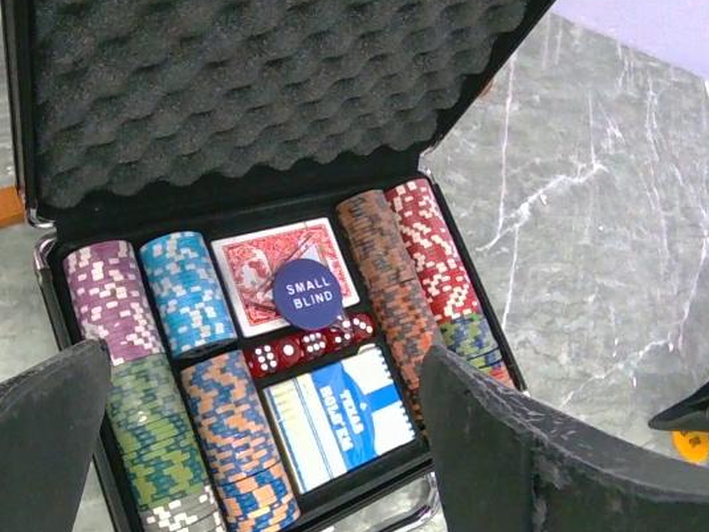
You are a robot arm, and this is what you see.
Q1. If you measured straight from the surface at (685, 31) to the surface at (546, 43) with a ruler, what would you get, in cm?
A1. 21 centimetres

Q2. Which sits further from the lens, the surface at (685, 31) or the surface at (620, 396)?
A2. the surface at (685, 31)

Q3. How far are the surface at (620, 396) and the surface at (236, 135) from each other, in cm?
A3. 42 centimetres

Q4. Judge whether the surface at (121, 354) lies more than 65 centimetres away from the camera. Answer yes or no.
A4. no

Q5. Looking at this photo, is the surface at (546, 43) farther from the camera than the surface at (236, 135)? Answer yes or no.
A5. yes

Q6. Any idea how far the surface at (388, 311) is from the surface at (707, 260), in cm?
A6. 47 centimetres

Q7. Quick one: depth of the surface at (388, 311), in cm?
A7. 39 centimetres

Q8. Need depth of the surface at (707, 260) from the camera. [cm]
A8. 68 centimetres

